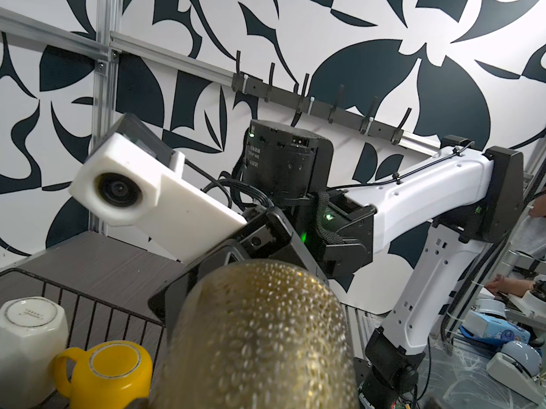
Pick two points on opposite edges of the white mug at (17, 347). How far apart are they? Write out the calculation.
Physical size ~ 12.2 cm
Opposite edges: (3, 304), (36, 405)
Size in pixels = sqrt((36 - 3)**2 + (405 - 304)**2) = 106 px
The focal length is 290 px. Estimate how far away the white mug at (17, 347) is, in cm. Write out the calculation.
Distance = focal length * physical size / size in pixels = 290 * 12.2 / 106 = 33.4 cm
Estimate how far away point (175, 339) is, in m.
0.090
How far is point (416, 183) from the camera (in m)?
0.322
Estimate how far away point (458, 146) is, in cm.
37.2
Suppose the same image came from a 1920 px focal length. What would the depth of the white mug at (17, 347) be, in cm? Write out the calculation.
Distance = focal length * physical size / size in pixels = 1920 * 12.2 / 106 = 221.0 cm
